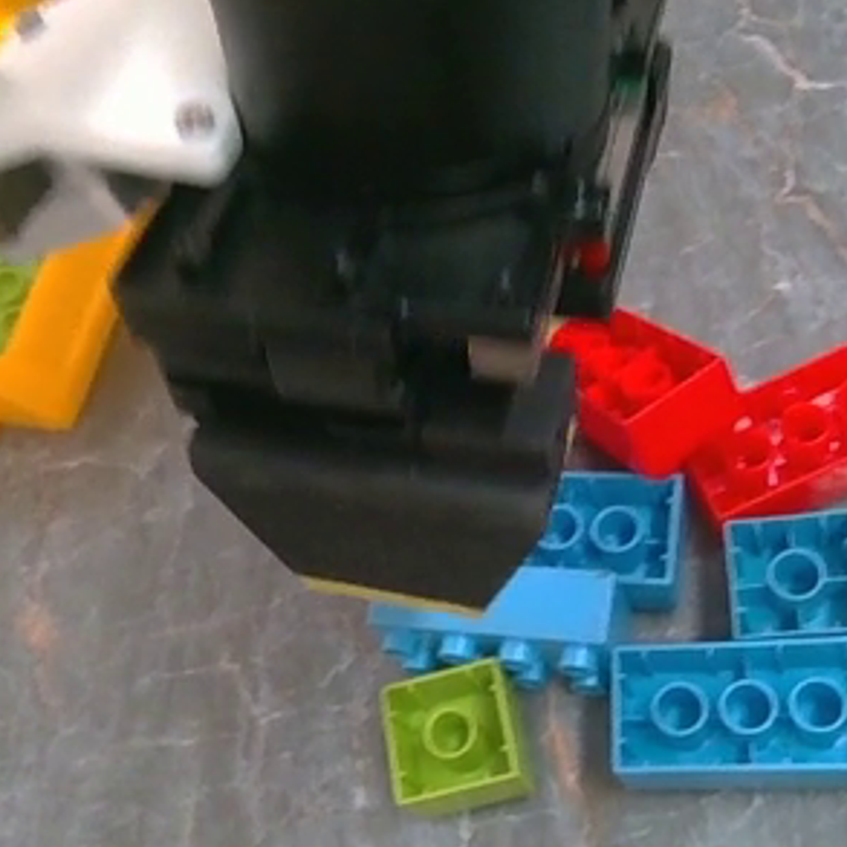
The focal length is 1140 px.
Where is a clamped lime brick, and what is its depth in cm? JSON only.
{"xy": [452, 721], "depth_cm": 29.3}
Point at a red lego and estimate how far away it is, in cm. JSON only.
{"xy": [831, 429], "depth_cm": 29.5}
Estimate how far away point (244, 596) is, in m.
0.351
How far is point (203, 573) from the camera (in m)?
0.360
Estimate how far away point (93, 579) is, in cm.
37.2
